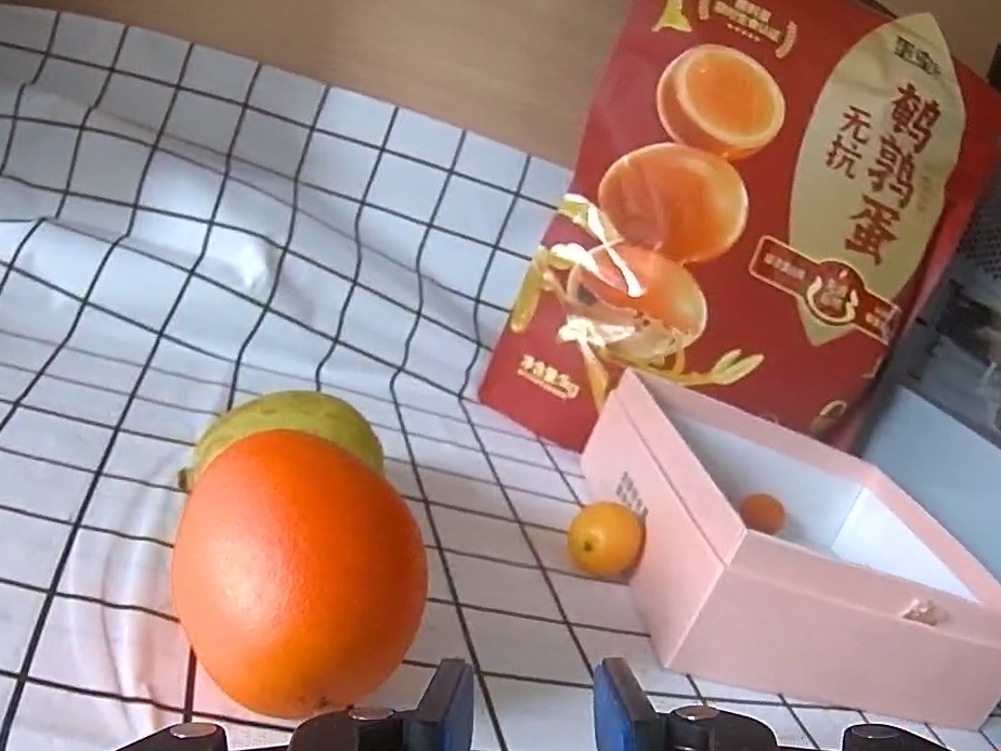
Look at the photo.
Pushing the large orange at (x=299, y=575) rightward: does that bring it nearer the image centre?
Yes
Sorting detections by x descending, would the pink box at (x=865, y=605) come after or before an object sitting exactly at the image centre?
Before
